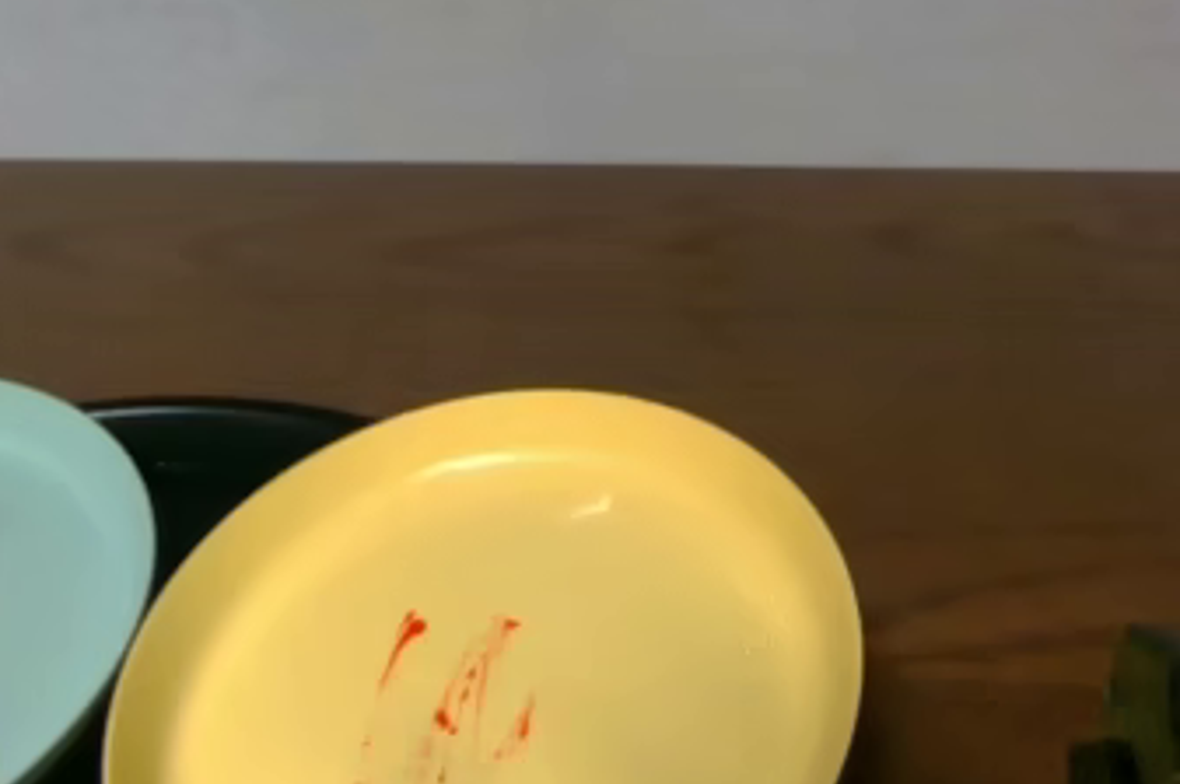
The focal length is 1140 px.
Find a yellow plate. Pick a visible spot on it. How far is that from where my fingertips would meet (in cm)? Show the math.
Where the fingertips would meet: pixel (502, 741), depth ~ 9.5 cm
Yellow plate: pixel (488, 698), depth ~ 28.3 cm
Ahead = object depth - fingertip depth = 28.3 - 9.5 = 18.8 cm
Right of the fingertips ~ -0.4 cm
Down from the fingertips ~ 5.8 cm
Distance = sqrt(ahead**2 + right**2 + down**2) = sqrt(18.8**2 + (-0.4)**2 + 5.8**2) = 19.7 cm
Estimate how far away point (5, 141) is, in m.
0.66
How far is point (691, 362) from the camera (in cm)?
44.6
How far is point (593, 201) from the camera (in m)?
0.58
